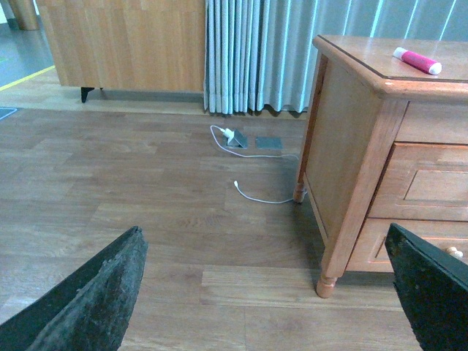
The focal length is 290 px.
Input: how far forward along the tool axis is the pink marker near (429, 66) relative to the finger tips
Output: The pink marker near (429, 66) is 35.5cm ahead.
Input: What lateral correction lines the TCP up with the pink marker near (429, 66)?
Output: Around 26.8cm to the right.
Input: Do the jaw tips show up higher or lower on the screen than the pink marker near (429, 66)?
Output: In the photo, the jaw tips appear lower than the pink marker near (429, 66).
